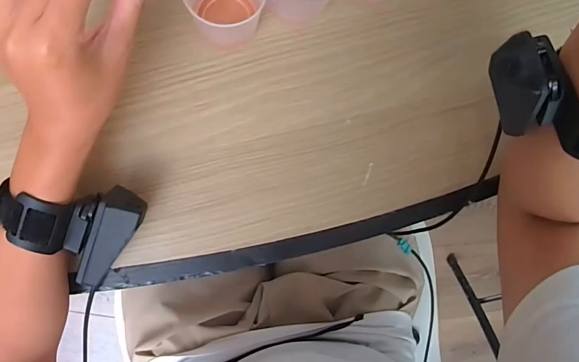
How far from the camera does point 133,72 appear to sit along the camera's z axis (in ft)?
0.980

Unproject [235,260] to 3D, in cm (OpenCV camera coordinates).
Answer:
(-3.8, 5.9, 31.7)

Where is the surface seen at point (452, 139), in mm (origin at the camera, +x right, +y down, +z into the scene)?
(133, -28, 329)

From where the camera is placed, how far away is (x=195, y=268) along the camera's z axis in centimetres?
31.2

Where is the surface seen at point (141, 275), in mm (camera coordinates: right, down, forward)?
(-106, 72, 303)

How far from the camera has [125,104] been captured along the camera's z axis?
29.9cm

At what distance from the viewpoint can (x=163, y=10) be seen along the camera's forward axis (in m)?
0.301

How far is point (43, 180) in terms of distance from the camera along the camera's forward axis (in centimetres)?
22.2

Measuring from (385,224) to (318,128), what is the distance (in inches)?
3.60

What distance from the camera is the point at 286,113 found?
314mm

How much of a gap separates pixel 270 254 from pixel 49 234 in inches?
6.18

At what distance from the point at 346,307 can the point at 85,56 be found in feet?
1.308

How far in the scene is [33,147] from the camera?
217mm

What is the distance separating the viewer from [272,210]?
31.7 cm

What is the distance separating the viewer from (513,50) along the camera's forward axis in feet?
0.618
